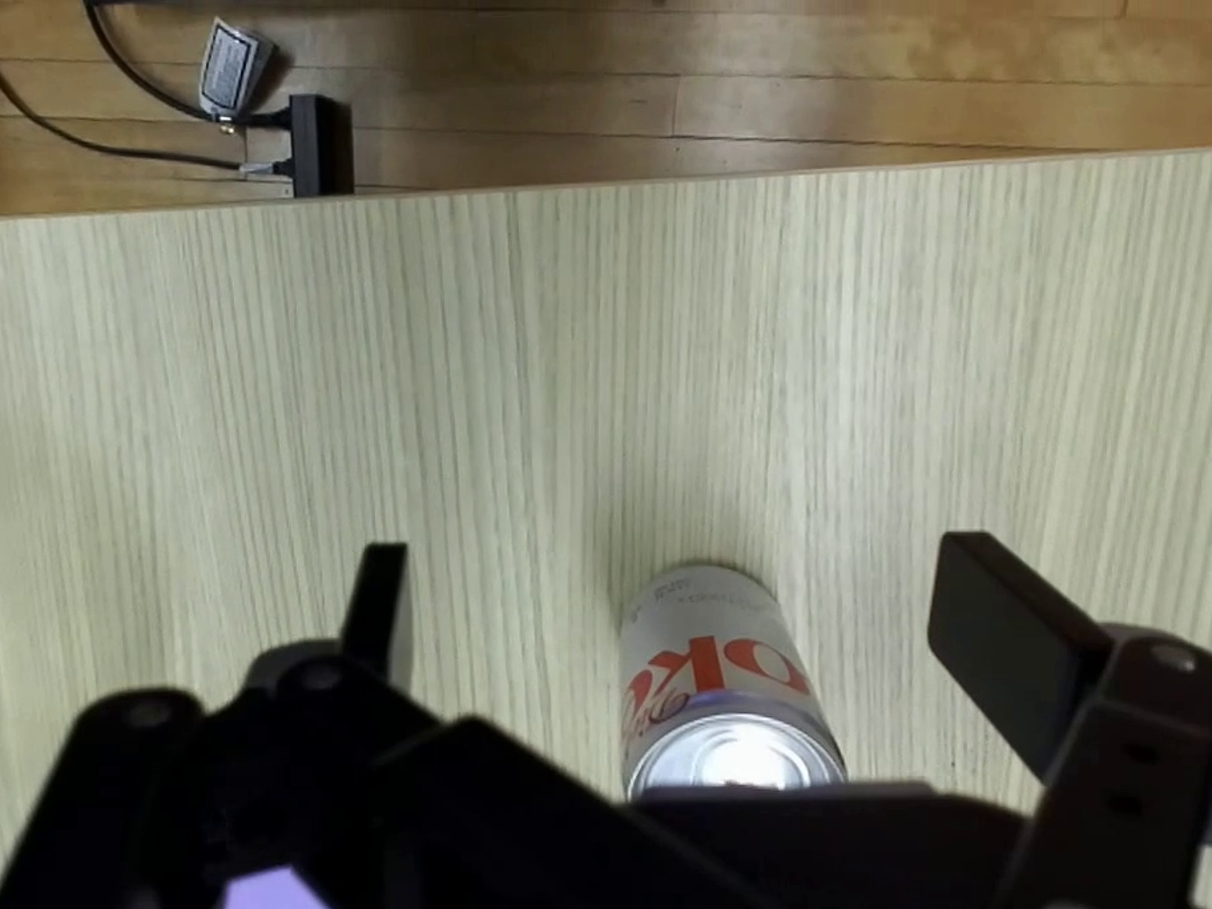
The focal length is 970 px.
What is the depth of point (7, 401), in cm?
35.3
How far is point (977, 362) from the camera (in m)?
0.306
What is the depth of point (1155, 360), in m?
0.299
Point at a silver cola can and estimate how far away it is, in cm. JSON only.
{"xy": [721, 706], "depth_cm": 23.7}
